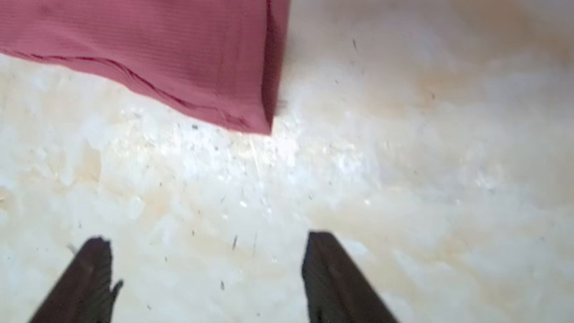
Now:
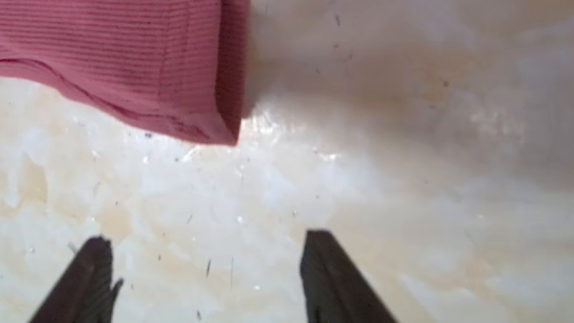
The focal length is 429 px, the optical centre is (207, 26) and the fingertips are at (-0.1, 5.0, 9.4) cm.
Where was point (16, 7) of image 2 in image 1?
[102, 16]
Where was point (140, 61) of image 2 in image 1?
[202, 63]
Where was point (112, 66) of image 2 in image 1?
[180, 66]
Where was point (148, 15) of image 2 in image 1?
[209, 29]
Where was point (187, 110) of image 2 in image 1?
[238, 102]
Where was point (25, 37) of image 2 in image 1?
[107, 40]
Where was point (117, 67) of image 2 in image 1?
[183, 66]
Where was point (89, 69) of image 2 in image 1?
[161, 66]
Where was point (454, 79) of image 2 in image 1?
[439, 93]
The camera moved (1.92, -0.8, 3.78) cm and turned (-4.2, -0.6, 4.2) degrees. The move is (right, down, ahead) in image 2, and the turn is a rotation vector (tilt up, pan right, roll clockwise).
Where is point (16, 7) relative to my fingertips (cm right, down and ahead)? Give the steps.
Match in image 1: (102, 16)
Lens distortion: small
With the camera's turn undone = (102, 16) rotated by (4.2, 0.6, -4.2) degrees = (105, -8)
Parallax in x = 105 − 16 = 89 px
Pixels from centre = 105 − 207 = -102 px
Depth = (focal length × move right − pixels from centre × move ahead) / parallax = (429 × 1.92 − (-102) × 3.78) / 89 = (823.68 − (-385.56)) / 89 = 1209.24 / 89 = 13.6 cm
Right of the camera = (x − centre x) × depth / focal length = (16 − 207) × 13.6 / 429 = -6.1 cm
Down from the camera = (y − centre y) × depth / focal length = (7 − 26) × 13.6 / 429 = -0.6 cm
From the fingertips = (right, down, depth) − fingertips = (-6.1, -0.6, 13.6) − (-0.1, 5.0, 9.4) = (-6.0, -5.6, 4.2) cm
Is that point where the fingertips would close? no
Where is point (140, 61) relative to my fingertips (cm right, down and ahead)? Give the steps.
Match in image 1: (202, 63)
Lens distortion: small
With the camera's turn undone = (202, 63) rotated by (4.2, 0.6, -4.2) degrees = (208, 32)
Parallax in x = 208 − 140 = 68 px
Pixels from centre = 208 − 207 = 1 px
Depth = (focal length × move right − pixels from centre × move ahead) / parallax = (429 × 1.92 − 1 × 3.78) / 68 = (823.68 − 3.78) / 68 = 819.9 / 68 = 12.1 cm
Right of the camera = (x − centre x) × depth / focal length = (140 − 207) × 12.1 / 429 = -1.9 cm
Down from the camera = (y − centre y) × depth / focal length = (61 − 26) × 12.1 / 429 = 1.0 cm
From the fingertips = (right, down, depth) − fingertips = (-1.9, 1.0, 12.1) − (-0.1, 5.0, 9.4) = (-1.8, -4.0, 2.7) cm
Is that point where the fingertips would close? no
